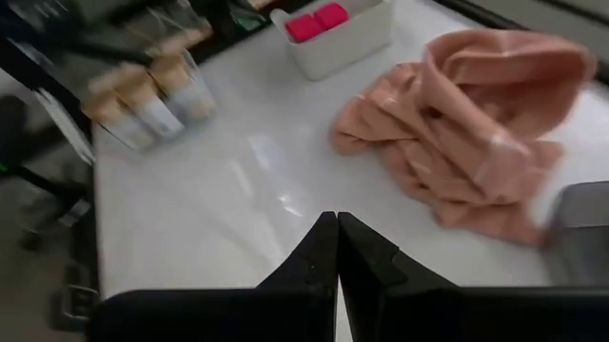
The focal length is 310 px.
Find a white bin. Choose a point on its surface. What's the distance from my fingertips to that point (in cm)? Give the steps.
Where the fingertips would meet: at (341, 224), depth ≈ 10.9 cm
White bin: at (344, 43), depth ≈ 51.6 cm
Forward = object depth − fingertip depth = 51.6 − 10.9 = 40.7 cm
Right of the fingertips ≈ 4.6 cm
Down from the fingertips ≈ -23.5 cm
Distance = √(forward² + right² + down²) = √(40.7² + 4.6² + (-23.5)²) = 47.2 cm
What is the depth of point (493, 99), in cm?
35.8
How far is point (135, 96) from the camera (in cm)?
47.5
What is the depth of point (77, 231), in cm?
162.9
